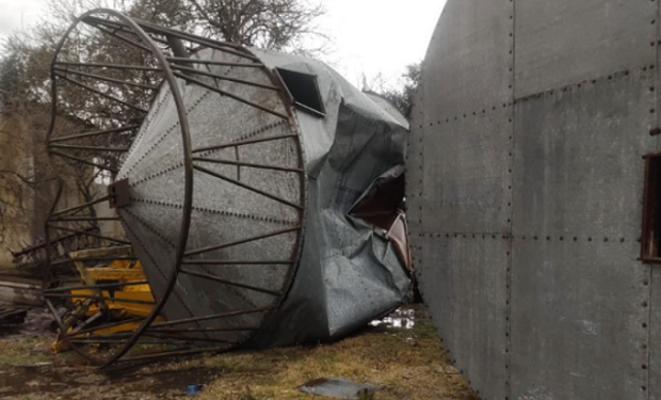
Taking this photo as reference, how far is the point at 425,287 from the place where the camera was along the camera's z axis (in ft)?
17.8

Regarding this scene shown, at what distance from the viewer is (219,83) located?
25.1 feet

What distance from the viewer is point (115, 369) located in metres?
7.43

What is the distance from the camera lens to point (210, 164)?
7.32m

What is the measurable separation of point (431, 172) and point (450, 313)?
1.29 m

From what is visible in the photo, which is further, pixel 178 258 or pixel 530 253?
pixel 178 258

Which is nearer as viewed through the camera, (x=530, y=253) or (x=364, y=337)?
(x=530, y=253)

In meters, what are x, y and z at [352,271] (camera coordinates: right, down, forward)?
(0.31, 1.01, 8.14)

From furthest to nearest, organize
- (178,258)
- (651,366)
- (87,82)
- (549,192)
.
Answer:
(87,82) > (178,258) > (549,192) > (651,366)

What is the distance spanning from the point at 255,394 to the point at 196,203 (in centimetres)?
260

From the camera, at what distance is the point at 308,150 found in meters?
7.11

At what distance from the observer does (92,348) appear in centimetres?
873

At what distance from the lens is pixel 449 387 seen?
19.1 ft

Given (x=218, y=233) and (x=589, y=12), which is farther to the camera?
(x=218, y=233)

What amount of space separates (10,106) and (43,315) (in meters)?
8.17

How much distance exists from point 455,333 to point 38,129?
48.8ft

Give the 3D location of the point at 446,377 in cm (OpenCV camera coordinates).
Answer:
(126, 193, 629)

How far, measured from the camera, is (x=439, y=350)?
7859 mm

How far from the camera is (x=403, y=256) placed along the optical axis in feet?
30.5

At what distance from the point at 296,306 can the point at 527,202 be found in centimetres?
382

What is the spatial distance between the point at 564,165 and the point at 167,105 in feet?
19.6

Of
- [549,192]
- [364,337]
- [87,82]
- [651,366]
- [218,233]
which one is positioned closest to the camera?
[651,366]

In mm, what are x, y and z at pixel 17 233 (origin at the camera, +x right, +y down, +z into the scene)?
(-10148, 1072, 18734)
